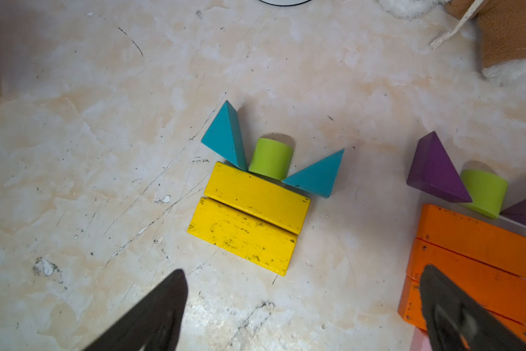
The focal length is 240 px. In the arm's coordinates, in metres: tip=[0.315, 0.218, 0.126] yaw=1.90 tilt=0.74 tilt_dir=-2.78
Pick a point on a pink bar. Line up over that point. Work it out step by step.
Pink bar: pixel (419, 348)
Spot straight below the gripper: (302, 252)
Offset right in the image ≈ 0.089 m
Offset up in the image ≈ -0.061 m
Image right, in the arm's axes = (cos(yaw), sin(yaw)) = (cos(1.90), sin(1.90)) = (-0.323, 0.946)
Image up, in the arm's axes = (-sin(yaw), cos(yaw)) = (-0.946, -0.323)
Move = offset right × image right + offset up × image up = 0.089 × (-0.323, 0.946) + (-0.061) × (-0.946, -0.323) = (0.029, 0.104) m
Target = tip + move = (0.315, 0.218) + (0.029, 0.104) = (0.344, 0.322) m
Distance to move = √(0.029² + 0.104²) = 0.108 m
Lined up before the move (within 0.02 m)? 0.108 ≥ 0.02, so no
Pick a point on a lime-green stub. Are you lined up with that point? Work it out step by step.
Lime-green stub: pixel (271, 157)
Spot straight below the gripper: (302, 252)
Offset right in the image ≈ -0.027 m
Offset up in the image ≈ 0.075 m
Image right, in the arm's axes = (cos(yaw), sin(yaw)) = (cos(1.90), sin(1.90)) = (-0.323, 0.946)
Image up, in the arm's axes = (-sin(yaw), cos(yaw)) = (-0.946, -0.323)
Move = offset right × image right + offset up × image up = -0.027 × (-0.323, 0.946) + 0.075 × (-0.946, -0.323) = (-0.062, -0.050) m
Target = tip + move = (0.315, 0.218) + (-0.062, -0.050) = (0.253, 0.168) m
Distance to move = √((-0.062)² + (-0.050)²) = 0.080 m
Lined up (within 0.02 m)? 0.080 ≥ 0.02, so no
